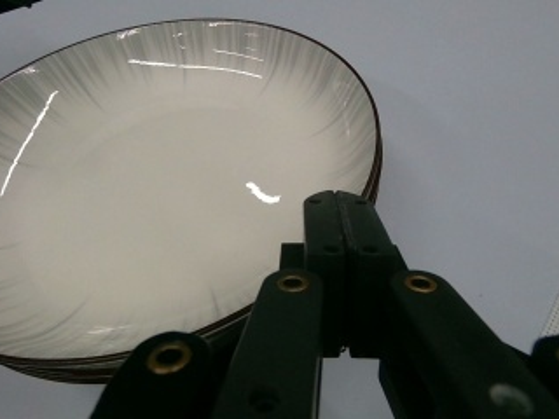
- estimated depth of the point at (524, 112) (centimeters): 20.8
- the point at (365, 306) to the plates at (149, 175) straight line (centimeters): 14.8
